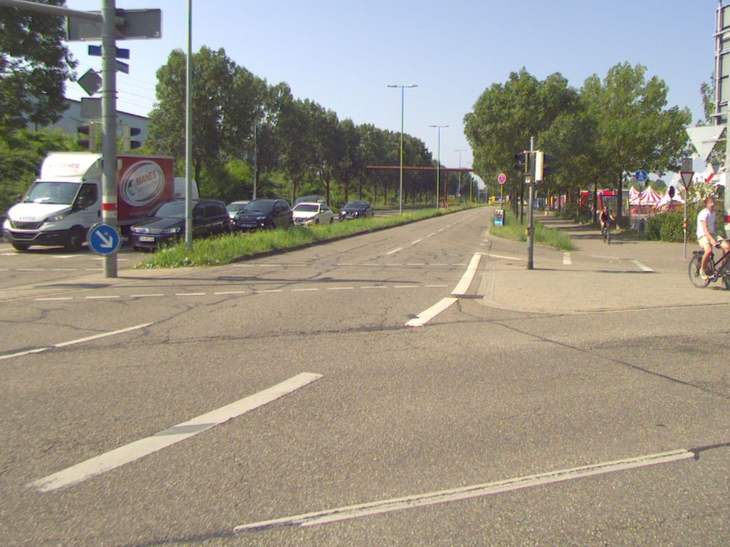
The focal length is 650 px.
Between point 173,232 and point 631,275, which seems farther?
point 173,232

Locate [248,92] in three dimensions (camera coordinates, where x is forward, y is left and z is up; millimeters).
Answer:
(48242, 8761, 13100)

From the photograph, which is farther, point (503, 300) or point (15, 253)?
point (15, 253)

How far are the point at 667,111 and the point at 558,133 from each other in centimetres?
776

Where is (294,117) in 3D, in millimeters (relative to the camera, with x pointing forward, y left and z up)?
(59790, 6553, 13932)

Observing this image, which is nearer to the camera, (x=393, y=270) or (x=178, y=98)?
(x=393, y=270)

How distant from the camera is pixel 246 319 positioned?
898 centimetres

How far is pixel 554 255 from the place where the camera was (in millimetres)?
22357

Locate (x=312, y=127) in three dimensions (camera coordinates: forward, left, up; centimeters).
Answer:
(7367, 600, 1613)

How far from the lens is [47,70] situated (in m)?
28.5

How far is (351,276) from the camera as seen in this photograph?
562 inches

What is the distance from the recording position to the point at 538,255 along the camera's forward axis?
22.3m

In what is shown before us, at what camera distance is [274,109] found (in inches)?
2339

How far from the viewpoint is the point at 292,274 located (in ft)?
47.8

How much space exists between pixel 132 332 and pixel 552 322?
5.50 m

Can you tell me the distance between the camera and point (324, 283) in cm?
1303

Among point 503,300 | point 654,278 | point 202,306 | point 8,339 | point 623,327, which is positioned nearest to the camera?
point 8,339

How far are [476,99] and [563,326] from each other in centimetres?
2720

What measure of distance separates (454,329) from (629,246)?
21.4 m

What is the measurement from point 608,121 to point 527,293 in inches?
1048

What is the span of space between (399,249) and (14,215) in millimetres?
11862

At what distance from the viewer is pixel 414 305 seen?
10412 mm

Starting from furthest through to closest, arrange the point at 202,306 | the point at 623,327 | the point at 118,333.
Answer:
the point at 202,306 > the point at 623,327 > the point at 118,333
